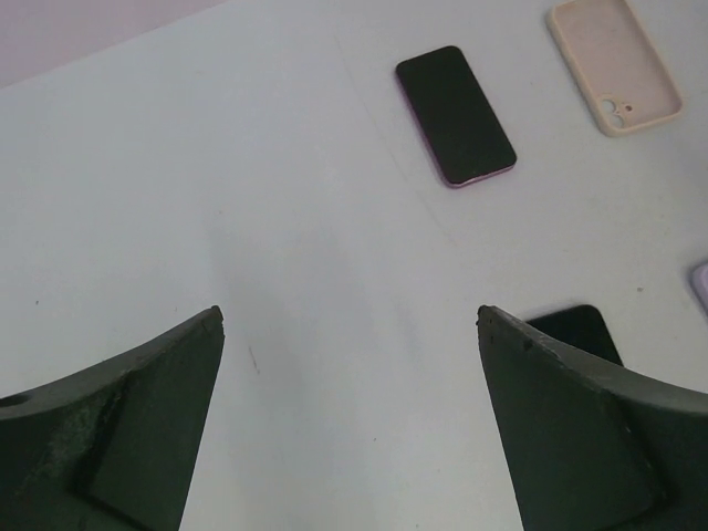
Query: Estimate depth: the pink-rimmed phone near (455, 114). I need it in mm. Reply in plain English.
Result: Relative to the camera, the pink-rimmed phone near (455, 114) sits at a depth of 410 mm.
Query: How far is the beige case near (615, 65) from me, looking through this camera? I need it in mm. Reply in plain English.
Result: The depth of the beige case near (615, 65) is 413 mm.
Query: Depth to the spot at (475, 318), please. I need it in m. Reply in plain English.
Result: The camera sees the spot at (475, 318) at a depth of 0.367 m.
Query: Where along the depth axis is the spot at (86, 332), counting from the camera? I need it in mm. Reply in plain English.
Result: Relative to the camera, the spot at (86, 332) sits at a depth of 391 mm.
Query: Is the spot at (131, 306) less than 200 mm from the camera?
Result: No.
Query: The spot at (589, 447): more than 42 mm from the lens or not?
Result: Yes.
